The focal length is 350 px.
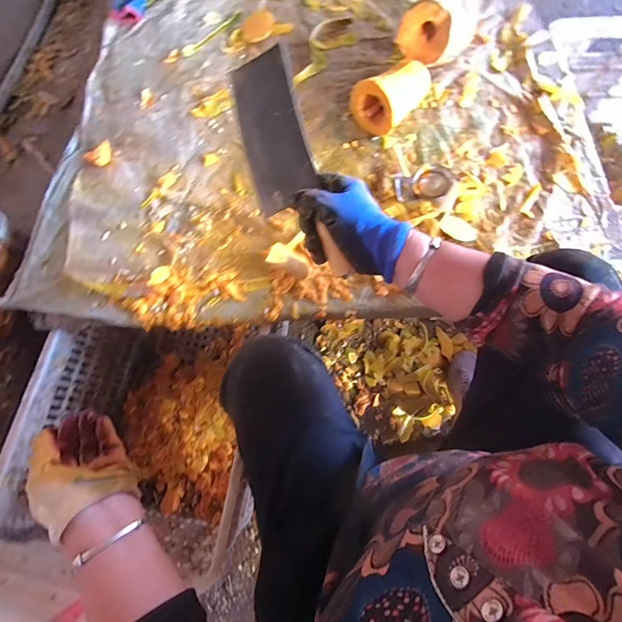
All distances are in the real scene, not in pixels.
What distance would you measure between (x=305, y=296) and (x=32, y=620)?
1.828ft

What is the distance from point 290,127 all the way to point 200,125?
1.215ft

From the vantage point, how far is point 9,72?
3.768 feet

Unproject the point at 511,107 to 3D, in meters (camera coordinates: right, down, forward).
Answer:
(0.402, -0.407, 0.695)

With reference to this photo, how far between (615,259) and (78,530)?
2.735ft

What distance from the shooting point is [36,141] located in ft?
3.438

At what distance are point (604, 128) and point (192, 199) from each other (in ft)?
3.969

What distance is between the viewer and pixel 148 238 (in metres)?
0.606

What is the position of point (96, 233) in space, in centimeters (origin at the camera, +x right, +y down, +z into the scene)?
(-37.3, -13.5, 60.5)

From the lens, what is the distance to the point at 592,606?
15.7 centimetres

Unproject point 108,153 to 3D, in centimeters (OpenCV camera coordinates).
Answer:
(-38.1, -29.5, 65.2)

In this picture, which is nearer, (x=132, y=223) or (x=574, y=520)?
(x=574, y=520)

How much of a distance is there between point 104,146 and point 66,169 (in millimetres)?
81

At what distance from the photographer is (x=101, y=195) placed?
0.629m

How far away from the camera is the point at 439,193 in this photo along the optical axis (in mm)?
615

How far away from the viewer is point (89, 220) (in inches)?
24.07

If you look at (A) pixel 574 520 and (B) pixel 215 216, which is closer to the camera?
(A) pixel 574 520

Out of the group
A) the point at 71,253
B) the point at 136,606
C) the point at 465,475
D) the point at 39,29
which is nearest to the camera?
the point at 465,475

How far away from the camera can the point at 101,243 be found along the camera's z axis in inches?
23.60

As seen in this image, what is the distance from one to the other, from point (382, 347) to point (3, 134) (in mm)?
1296

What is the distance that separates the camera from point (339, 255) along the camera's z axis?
0.389 meters

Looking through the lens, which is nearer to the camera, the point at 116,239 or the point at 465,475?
the point at 465,475

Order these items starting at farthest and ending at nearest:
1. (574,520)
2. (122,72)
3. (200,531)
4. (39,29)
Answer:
(39,29)
(122,72)
(200,531)
(574,520)
